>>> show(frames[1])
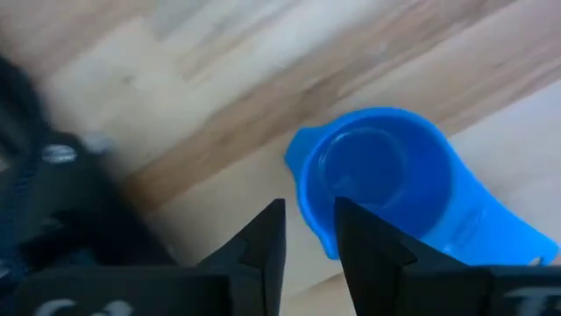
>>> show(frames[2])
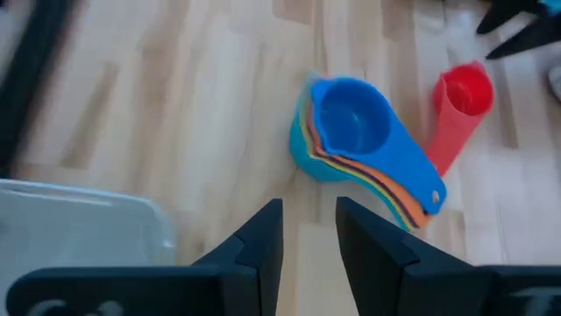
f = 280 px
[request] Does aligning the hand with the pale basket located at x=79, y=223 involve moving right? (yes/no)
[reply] no
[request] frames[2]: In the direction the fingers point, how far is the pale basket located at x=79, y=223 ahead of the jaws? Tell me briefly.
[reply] 7.6 centimetres from the fingertips.
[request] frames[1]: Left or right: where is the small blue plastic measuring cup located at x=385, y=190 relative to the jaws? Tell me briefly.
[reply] The small blue plastic measuring cup located at x=385, y=190? right.
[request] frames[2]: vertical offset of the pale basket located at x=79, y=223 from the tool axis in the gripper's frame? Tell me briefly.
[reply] A correction of 5.4 centimetres down.
